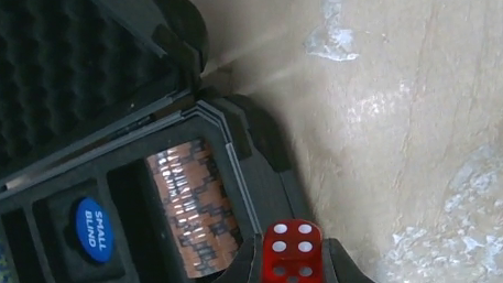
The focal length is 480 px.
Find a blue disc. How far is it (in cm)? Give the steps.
Position in the image: (94, 228)
Opposite edges: (84, 198), (103, 262)
Span in the image = √((103 - 84)² + (262 - 198)²) = 67 px
True span ≈ 4.9 cm
Depth = focal length × true span / span in the image = 480 × 4.9 / 67 = 35.1 cm
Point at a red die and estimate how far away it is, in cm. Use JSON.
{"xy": [292, 261], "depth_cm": 12.9}
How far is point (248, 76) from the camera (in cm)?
29.4
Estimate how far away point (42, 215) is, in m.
0.362
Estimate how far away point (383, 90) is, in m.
0.249
